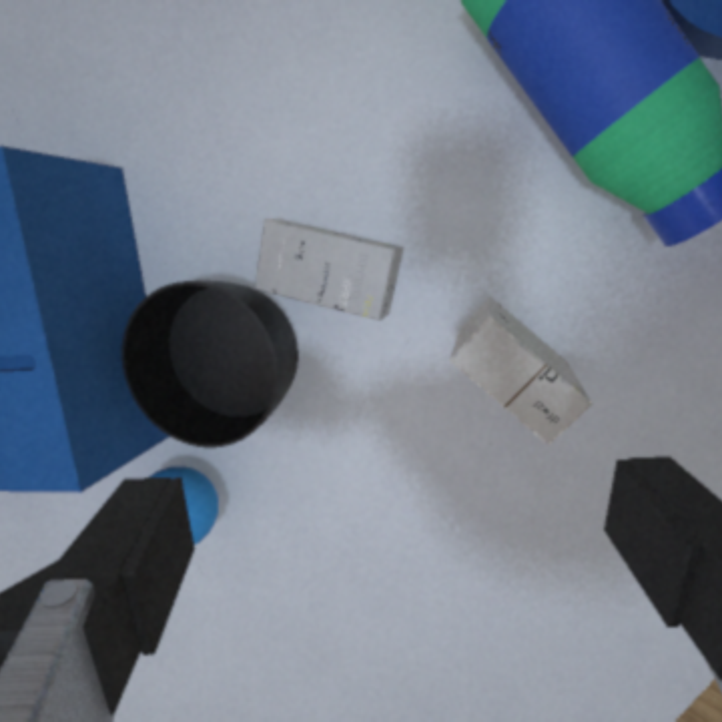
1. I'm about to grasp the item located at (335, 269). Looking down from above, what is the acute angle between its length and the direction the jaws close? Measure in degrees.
14
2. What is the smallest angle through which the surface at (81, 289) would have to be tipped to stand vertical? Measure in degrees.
0
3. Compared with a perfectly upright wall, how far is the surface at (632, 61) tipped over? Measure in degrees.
87
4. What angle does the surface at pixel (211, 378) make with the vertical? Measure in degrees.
90
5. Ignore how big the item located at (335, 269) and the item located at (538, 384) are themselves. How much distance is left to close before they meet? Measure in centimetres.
3.1
